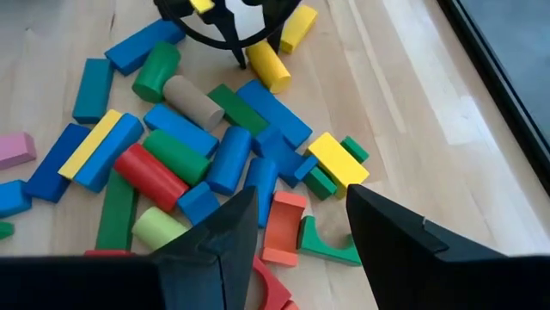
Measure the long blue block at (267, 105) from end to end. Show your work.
True span ≈ 9.2 cm
Edges: (245, 83), (304, 141)
Span in the image = sqrt((304 - 245)^2 + (141 - 83)^2) = 83 px
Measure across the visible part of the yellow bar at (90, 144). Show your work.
True span ≈ 7.2 cm
Edges: (64, 176), (117, 112)
Span in the image = sqrt((117 - 64)^2 + (176 - 112)^2) = 83 px
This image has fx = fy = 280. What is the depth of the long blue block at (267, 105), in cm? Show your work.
Distance from the camera = focal length * true span / span in the image = 280 * 9.2 / 83 = 31.0 cm
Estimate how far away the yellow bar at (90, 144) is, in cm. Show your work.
Distance from the camera = focal length * true span / span in the image = 280 * 7.2 / 83 = 24.3 cm
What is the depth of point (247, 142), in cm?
27.3
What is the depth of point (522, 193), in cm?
32.6
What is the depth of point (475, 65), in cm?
40.2
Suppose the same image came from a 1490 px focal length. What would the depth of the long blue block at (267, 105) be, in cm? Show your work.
Distance from the camera = focal length * true span / span in the image = 1490 * 9.2 / 83 = 165.2 cm
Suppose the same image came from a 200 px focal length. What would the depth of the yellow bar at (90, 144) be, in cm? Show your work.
Distance from the camera = focal length * true span / span in the image = 200 * 7.2 / 83 = 17.3 cm
